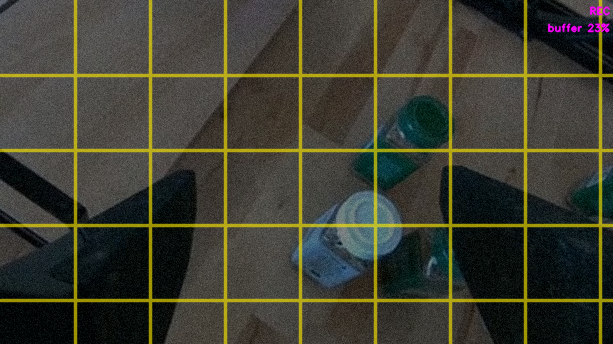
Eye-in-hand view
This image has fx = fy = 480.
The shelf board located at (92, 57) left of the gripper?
yes

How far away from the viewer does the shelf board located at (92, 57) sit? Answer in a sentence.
Relative to the camera, the shelf board located at (92, 57) sits at a depth of 40.1 cm.

